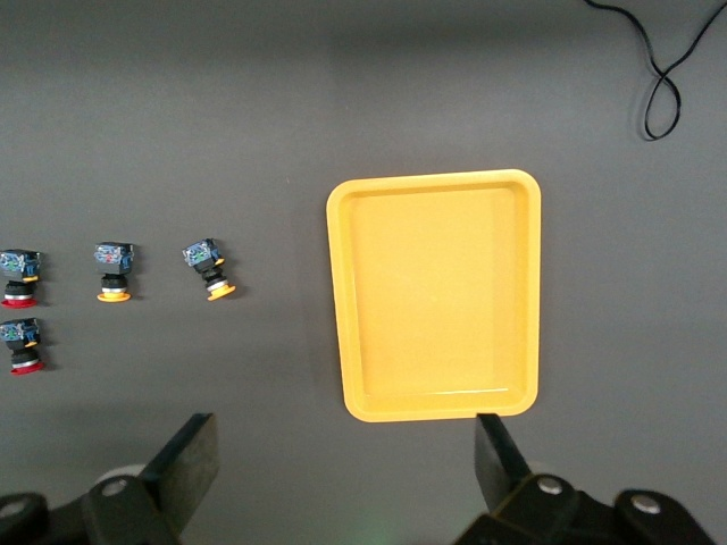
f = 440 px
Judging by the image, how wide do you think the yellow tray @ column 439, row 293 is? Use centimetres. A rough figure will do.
27 centimetres.
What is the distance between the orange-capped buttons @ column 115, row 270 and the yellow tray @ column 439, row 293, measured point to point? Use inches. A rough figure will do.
17 inches.
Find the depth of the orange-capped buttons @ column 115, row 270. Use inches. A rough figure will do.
23 inches.
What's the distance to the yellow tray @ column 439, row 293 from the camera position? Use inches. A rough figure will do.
24 inches.
